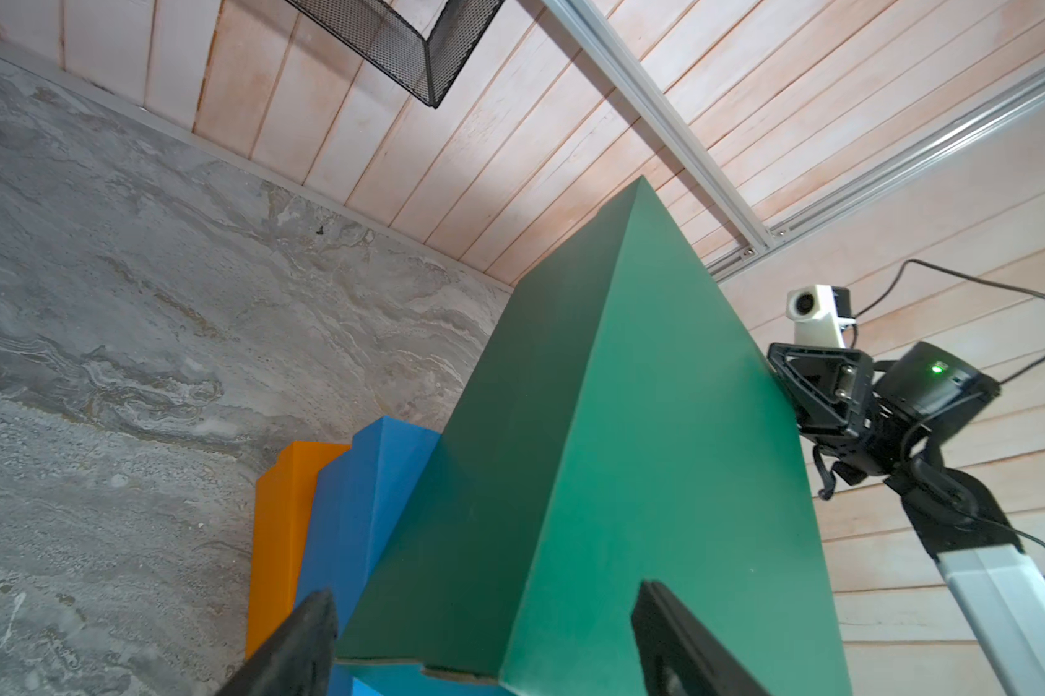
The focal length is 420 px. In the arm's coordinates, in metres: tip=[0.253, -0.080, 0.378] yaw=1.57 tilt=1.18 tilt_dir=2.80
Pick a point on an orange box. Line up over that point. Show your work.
Orange box: at (284, 520)
Going straight down, the gripper lands at: (197, 648)
Gap right in the picture ≈ 0.017 m
Gap up in the picture ≈ 0.075 m
Picture right, in the arm's axes = (cos(yaw), sin(yaw)) = (cos(1.57), sin(1.57)) = (0.001, 1.000)
Picture up, in the arm's axes = (-sin(yaw), cos(yaw)) = (-1.000, 0.001)
Move = gap right * picture right + gap up * picture up = 0.017 * (0.001, 1.000) + 0.075 * (-1.000, 0.001) = (-0.075, 0.017) m
Goal = tip + move = (0.253, -0.080) + (-0.075, 0.017) = (0.178, -0.063) m
Distance to move = sqrt((-0.075)^2 + 0.017^2) = 0.077 m
Lined up before the move (within 0.02 m)? 0.077 >= 0.02, so no
